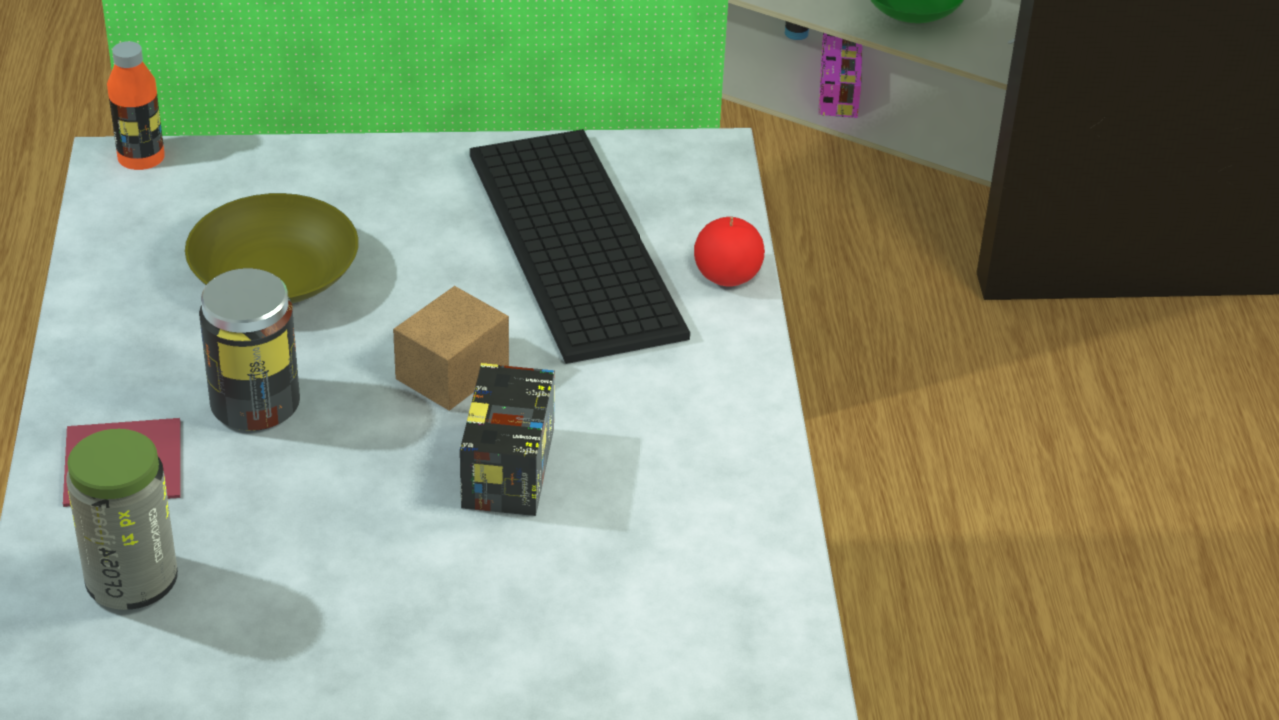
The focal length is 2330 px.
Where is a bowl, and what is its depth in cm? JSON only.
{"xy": [275, 241], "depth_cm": 240.7}
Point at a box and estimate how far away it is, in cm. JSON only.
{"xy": [450, 346], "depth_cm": 220.0}
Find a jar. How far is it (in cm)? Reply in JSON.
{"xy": [121, 519], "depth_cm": 194.5}
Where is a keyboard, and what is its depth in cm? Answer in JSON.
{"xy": [578, 247], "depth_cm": 239.7}
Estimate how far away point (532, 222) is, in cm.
243.1
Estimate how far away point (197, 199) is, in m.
2.465
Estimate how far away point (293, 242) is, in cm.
240.6
